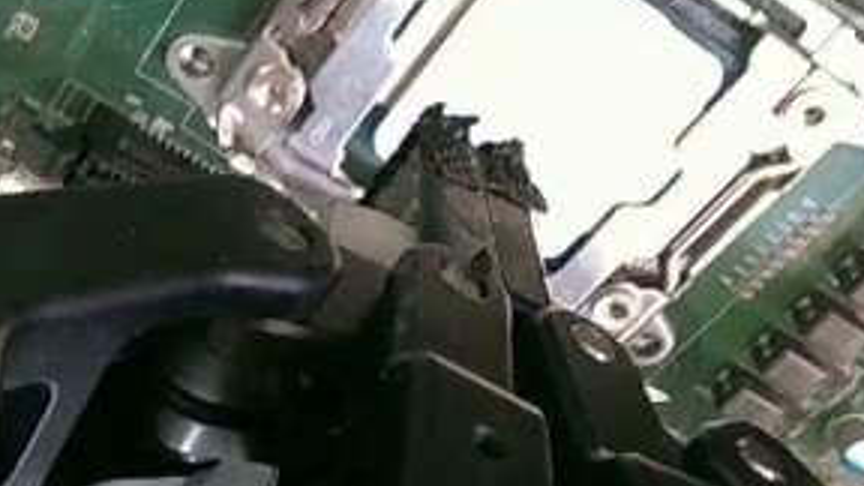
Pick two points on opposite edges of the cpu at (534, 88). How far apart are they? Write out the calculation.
True size ≈ 4.2 cm
Edges: (451, 31), (663, 179)
Apparent size = sqrt((663 - 451)^2 + (179 - 31)^2) = 259 px
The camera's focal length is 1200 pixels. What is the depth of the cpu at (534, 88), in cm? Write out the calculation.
Distance = focal length * true size / apparent size = 1200 * 4.2 / 259 = 19.5 cm
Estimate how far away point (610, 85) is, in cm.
18.0
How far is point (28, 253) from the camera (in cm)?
9.1
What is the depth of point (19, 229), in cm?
9.3
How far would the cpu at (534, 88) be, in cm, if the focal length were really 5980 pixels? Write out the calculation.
Distance = focal length * true size / apparent size = 5980 * 4.2 / 259 = 97.0 cm
